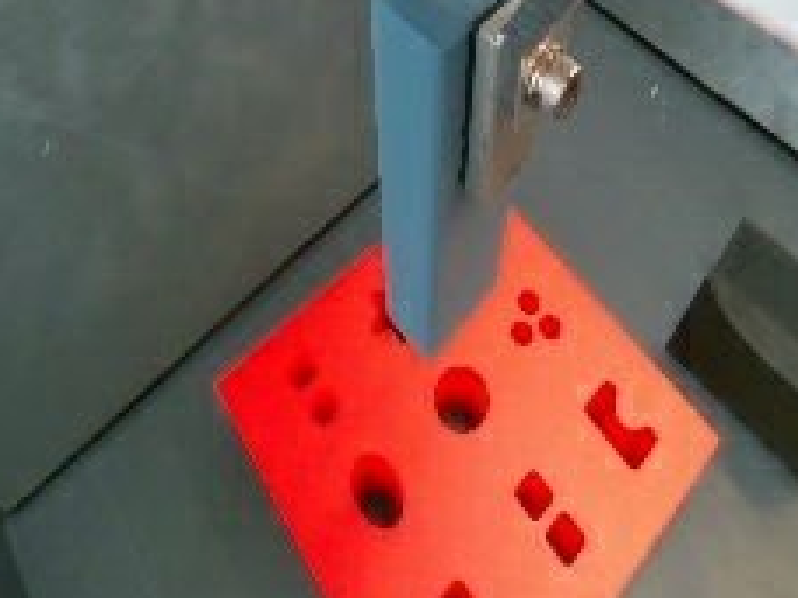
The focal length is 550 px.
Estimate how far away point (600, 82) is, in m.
0.573
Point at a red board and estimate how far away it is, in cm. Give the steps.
Pixel: (477, 512)
Opposite edges: (323, 589), (624, 332)
Span in pixels = √((624 - 323)² + (589 - 332)²) = 396 px
Actual span ≈ 22.9 cm
Depth = focal length × actual span / span in pixels = 550 × 22.9 / 396 = 31.8 cm
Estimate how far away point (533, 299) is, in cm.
39.3
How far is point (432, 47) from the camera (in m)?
0.121
